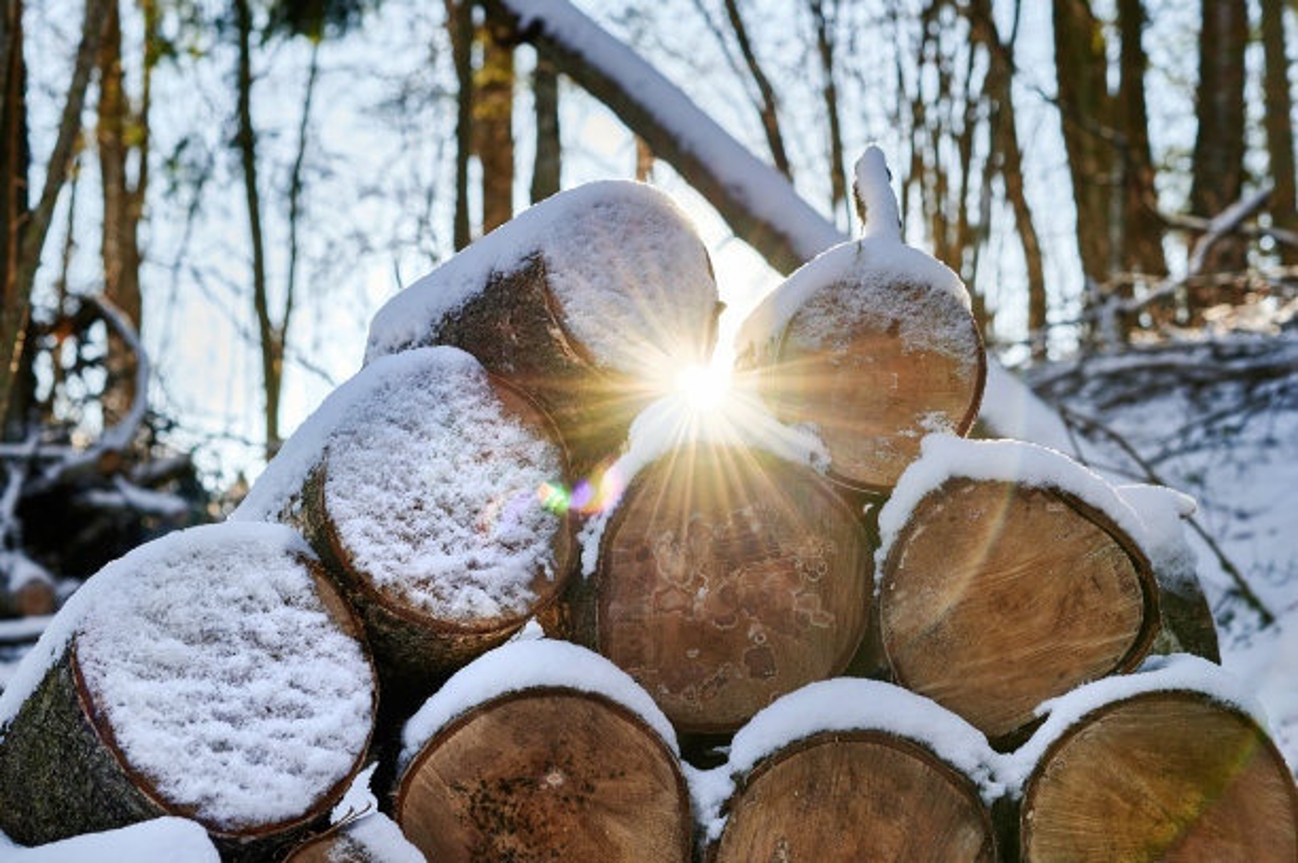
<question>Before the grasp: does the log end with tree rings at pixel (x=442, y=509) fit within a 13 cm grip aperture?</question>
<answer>no</answer>
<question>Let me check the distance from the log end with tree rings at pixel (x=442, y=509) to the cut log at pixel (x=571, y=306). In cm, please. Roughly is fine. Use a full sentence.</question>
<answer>As the crow flies, the log end with tree rings at pixel (x=442, y=509) to the cut log at pixel (x=571, y=306) is 32 cm.</answer>
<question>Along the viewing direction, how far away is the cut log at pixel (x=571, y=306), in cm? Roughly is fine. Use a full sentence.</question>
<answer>The cut log at pixel (x=571, y=306) is at a depth of 171 cm.</answer>
